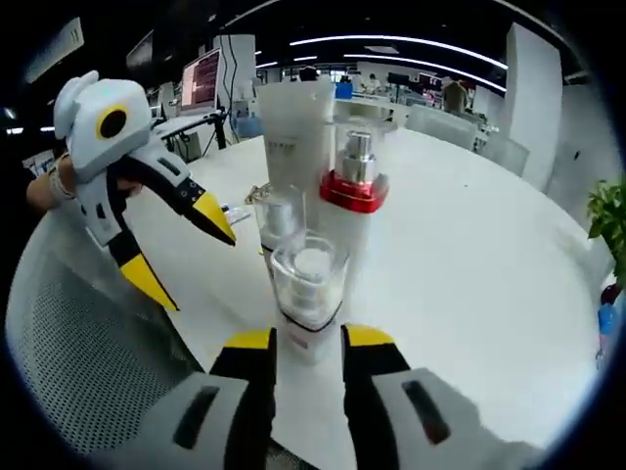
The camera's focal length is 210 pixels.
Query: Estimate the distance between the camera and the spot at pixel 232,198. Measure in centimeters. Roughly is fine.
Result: 36 cm
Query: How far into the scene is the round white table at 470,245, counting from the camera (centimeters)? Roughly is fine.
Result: 25 cm
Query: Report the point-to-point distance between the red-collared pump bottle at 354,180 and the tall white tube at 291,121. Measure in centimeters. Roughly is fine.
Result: 5 cm
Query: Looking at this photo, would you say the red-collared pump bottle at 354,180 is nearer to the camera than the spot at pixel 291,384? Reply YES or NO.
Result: YES
